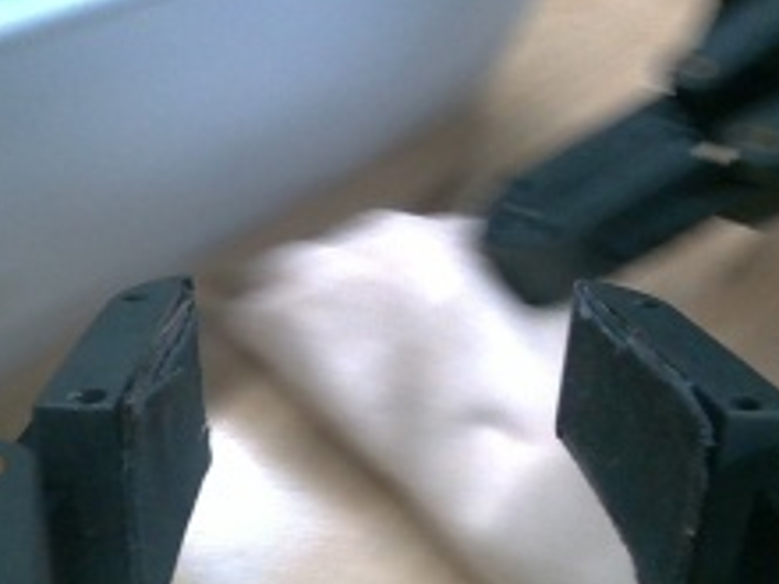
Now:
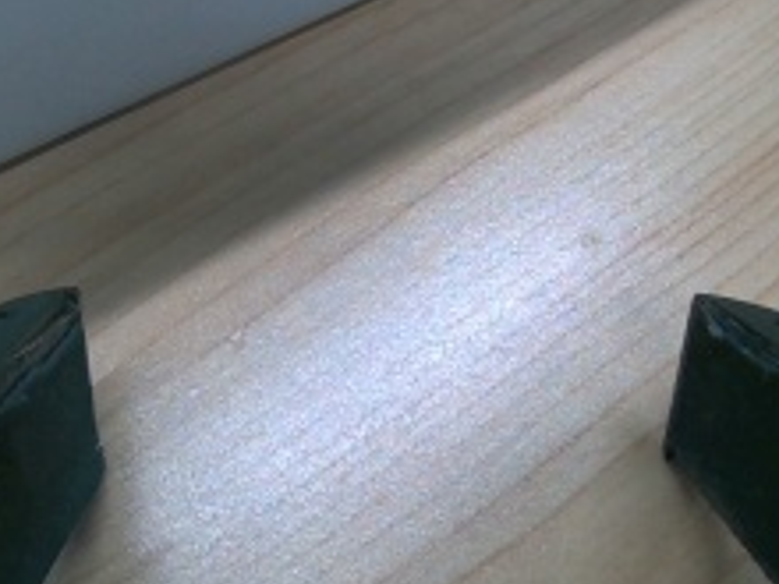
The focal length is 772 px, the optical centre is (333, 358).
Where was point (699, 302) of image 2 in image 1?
on the gripper
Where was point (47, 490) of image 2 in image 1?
on the gripper
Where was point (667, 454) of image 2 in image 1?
on the gripper
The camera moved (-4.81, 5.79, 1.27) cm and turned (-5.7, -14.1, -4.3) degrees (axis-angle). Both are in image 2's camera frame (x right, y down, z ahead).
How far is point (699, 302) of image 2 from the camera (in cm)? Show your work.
In image 1: it moves with the camera, so can't triangulate
Depth by eye: about 8.2 cm
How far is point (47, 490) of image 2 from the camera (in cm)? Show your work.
In image 1: it moves with the camera, so can't triangulate
Depth by eye: about 8.0 cm
